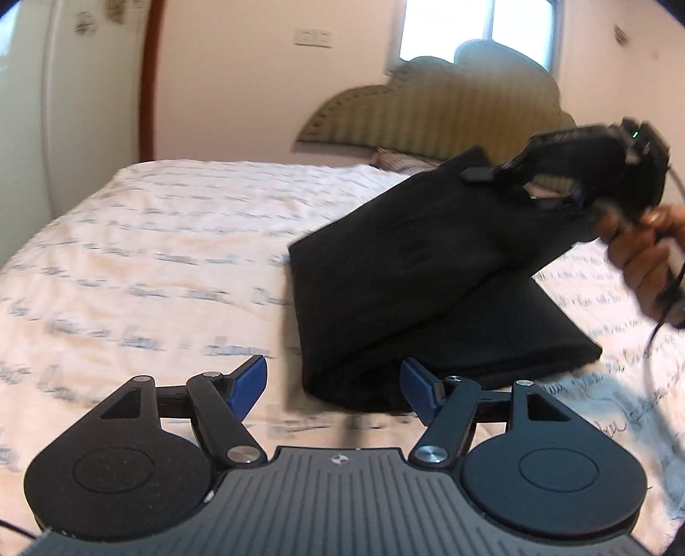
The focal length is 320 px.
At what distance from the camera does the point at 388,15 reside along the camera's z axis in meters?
1.122

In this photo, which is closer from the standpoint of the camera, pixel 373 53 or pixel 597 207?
pixel 597 207

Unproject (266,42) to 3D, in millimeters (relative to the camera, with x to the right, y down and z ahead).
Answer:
(-327, -1138, 1133)

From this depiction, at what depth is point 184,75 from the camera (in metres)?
1.142

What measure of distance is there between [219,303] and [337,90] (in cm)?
140.6

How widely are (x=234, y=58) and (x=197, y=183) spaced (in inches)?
42.96

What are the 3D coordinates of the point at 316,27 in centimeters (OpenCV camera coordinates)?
(-9.9, -121.6, 112.4)

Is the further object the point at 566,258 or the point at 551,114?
the point at 551,114

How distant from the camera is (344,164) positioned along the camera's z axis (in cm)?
150.0

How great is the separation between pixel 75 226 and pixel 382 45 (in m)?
1.514

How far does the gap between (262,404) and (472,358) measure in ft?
0.531

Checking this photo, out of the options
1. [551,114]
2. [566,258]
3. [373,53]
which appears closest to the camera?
[566,258]

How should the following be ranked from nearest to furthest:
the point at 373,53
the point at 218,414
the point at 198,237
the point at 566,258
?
1. the point at 218,414
2. the point at 198,237
3. the point at 566,258
4. the point at 373,53

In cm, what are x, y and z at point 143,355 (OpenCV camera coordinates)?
(-14.4, 5.0, 20.3)

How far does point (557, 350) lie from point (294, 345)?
0.243m

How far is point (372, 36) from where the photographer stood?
1181 millimetres

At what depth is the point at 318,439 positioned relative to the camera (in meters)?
0.180

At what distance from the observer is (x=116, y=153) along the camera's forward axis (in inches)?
39.48

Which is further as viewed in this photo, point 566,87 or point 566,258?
point 566,87

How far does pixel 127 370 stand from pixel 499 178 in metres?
0.324

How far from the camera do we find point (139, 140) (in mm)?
1206

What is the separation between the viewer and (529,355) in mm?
243

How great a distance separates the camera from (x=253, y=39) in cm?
111.6
